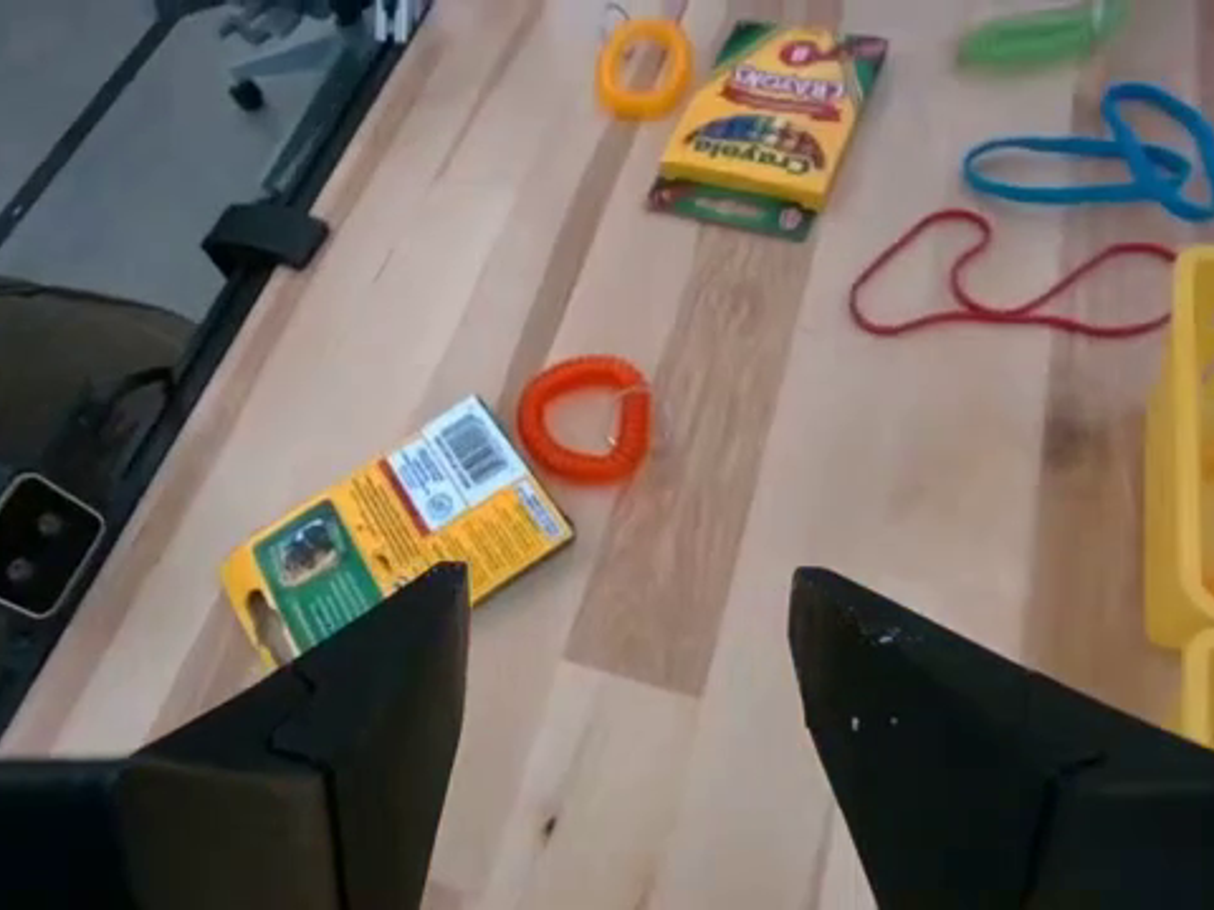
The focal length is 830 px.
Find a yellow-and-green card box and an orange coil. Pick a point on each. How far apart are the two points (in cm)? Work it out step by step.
Yellow-and-green card box: pixel (443, 504), depth ≈ 28.9 cm
Orange coil: pixel (585, 375), depth ≈ 31.3 cm
Difference across the image ≈ 6.9 cm
Depth difference = 31.3 - 28.9 = 2.4 cm
Straight-line distance = sqrt(difference across the image^2 + depth difference^2) = sqrt(6.9^2 + 2.4^2) = 7.3 cm
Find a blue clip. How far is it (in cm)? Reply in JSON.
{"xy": [1157, 165], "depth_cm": 31.7}
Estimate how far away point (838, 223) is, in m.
0.33
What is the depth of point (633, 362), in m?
0.32
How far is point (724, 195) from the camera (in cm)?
34.7
